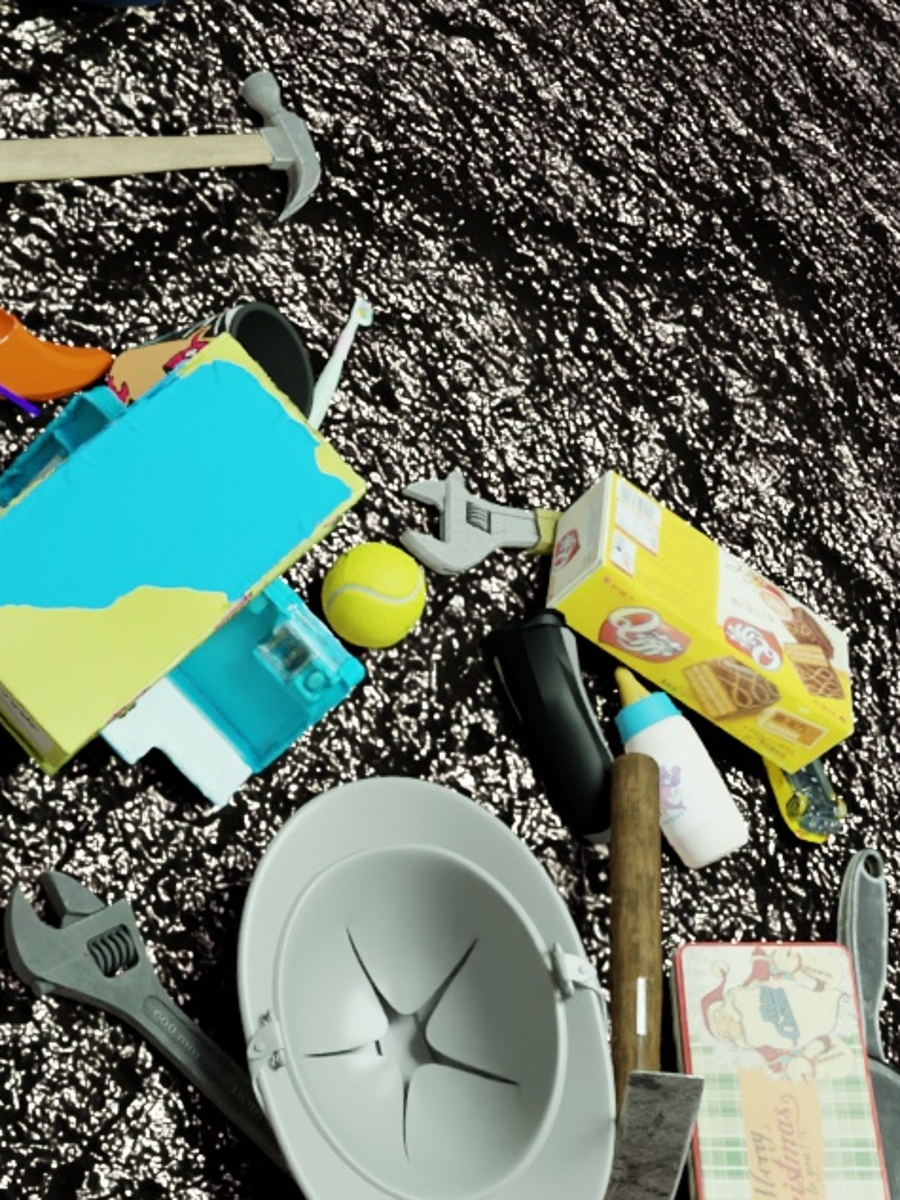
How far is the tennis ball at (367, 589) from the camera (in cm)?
109.9
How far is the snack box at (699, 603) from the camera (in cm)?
122.8
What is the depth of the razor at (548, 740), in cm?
115.0
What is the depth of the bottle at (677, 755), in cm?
118.9
